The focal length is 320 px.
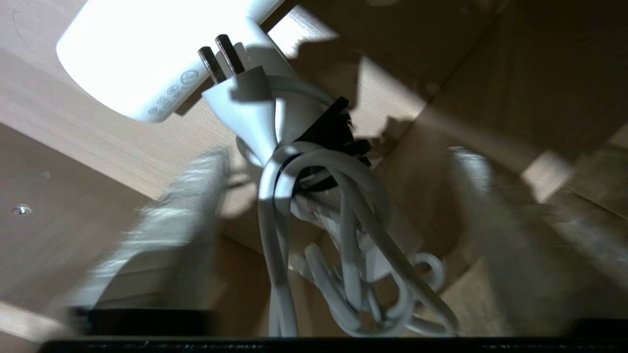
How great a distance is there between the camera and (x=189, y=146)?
0.307 metres

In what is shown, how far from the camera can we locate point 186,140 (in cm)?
30.4

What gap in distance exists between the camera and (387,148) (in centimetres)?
31.7

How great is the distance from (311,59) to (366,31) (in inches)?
2.04

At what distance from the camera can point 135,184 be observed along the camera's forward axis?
0.321 metres

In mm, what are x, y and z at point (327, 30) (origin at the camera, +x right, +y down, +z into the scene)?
(11, -123, 263)

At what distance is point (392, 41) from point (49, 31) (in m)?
0.279

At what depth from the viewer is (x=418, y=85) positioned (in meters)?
0.290

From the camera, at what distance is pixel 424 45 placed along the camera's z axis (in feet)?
0.895

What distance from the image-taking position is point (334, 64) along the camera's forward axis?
277 mm

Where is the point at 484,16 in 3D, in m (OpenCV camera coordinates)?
(0.141, -0.134, 0.261)

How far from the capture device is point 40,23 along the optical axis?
0.813 ft

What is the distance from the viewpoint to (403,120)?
30.5 cm

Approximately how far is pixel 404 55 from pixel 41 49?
0.993ft

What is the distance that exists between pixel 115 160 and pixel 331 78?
0.733 feet

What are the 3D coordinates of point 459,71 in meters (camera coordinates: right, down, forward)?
(0.127, -0.094, 0.276)
